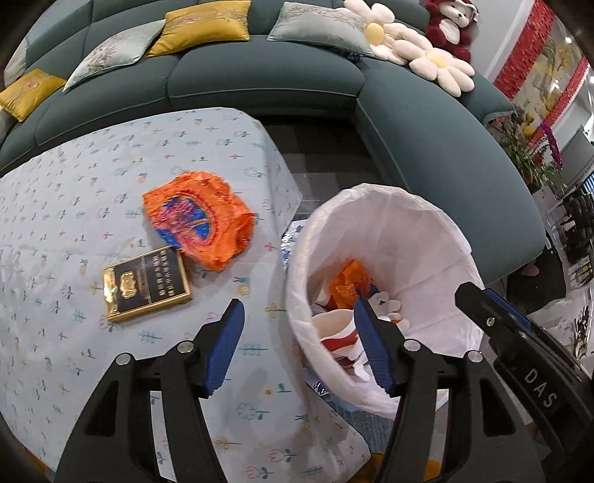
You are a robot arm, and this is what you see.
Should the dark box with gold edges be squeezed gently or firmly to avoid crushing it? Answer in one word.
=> Gently
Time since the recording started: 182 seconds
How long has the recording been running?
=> 182 seconds
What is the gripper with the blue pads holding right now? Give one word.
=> Nothing
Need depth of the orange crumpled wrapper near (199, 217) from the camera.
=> 8.5 inches.
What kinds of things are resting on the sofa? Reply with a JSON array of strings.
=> ["yellow cushions", "pale grey cushions", "white flower-shaped plush cushions", "dark red and white plush toy"]
